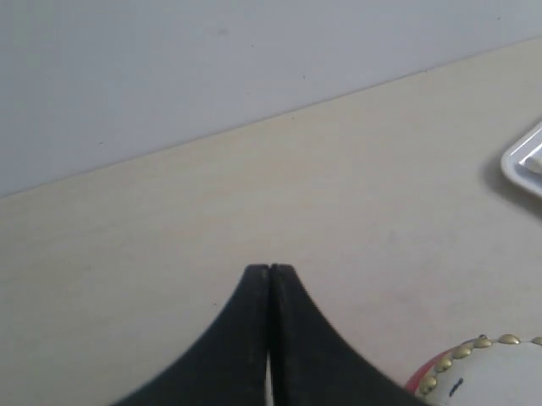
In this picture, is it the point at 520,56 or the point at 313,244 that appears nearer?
the point at 313,244

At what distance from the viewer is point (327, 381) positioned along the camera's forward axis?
6.4cm

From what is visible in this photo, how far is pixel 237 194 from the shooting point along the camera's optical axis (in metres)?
0.455

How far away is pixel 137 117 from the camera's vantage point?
496 millimetres

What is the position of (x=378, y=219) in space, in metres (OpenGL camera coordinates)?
(0.105, -0.034, -0.401)

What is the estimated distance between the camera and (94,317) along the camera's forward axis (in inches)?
15.08

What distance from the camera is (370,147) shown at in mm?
467

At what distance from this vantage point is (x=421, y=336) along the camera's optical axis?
322 mm

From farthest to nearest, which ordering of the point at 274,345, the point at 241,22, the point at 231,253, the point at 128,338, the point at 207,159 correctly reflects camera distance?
the point at 207,159
the point at 241,22
the point at 231,253
the point at 128,338
the point at 274,345

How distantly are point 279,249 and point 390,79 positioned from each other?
0.959ft

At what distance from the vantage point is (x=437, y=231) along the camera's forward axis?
1.250 ft

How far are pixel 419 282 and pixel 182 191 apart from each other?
0.266 meters

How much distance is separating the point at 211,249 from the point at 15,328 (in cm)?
19.1

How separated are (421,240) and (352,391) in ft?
1.115

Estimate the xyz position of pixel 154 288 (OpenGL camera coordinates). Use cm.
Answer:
(-10.8, -9.8, -39.3)

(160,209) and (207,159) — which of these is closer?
(160,209)

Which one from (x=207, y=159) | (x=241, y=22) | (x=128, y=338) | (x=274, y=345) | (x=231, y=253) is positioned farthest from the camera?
(x=207, y=159)

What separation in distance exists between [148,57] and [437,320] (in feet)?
1.233

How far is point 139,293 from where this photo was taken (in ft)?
1.287

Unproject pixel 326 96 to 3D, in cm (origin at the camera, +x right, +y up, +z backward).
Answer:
(7.5, 11.5, -54.3)

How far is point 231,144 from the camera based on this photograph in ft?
1.683

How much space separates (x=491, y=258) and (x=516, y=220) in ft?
0.159

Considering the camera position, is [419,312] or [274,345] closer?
[274,345]
